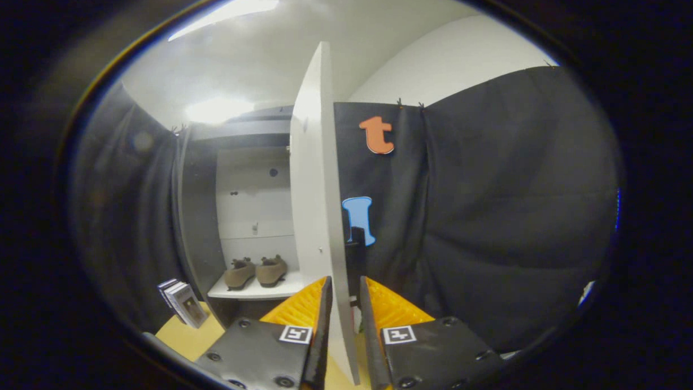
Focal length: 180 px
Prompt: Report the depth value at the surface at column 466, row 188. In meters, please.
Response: Approx. 0.695 m.

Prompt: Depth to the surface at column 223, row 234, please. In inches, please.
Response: Approx. 26.1 in.

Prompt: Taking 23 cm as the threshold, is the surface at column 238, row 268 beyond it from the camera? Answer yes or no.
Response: Yes.

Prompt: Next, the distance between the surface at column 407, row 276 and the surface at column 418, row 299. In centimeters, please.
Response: Approx. 21.7 cm.

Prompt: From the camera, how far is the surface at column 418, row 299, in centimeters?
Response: Approx. 90.6 cm.

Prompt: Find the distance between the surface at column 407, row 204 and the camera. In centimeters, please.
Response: Approx. 91.9 cm.

